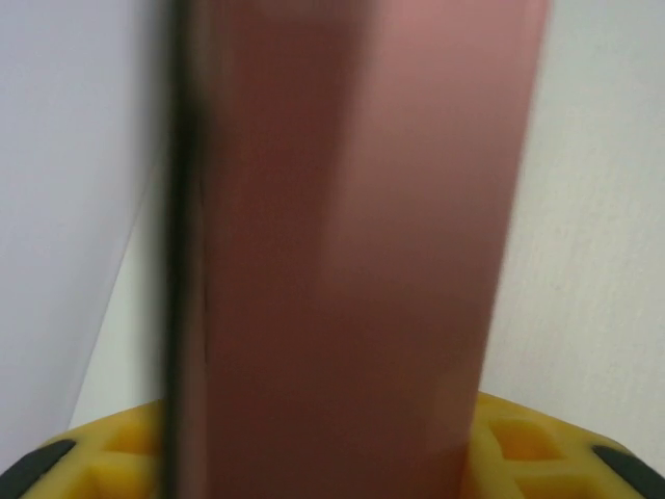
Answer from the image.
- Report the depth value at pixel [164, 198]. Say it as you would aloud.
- Four hundred sixty-eight millimetres.
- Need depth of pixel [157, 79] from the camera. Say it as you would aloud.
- Five hundred twenty-three millimetres.
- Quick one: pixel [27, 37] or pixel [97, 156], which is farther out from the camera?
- Pixel [97, 156].
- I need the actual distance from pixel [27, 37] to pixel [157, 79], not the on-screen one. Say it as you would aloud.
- One hundred thirty-seven millimetres.
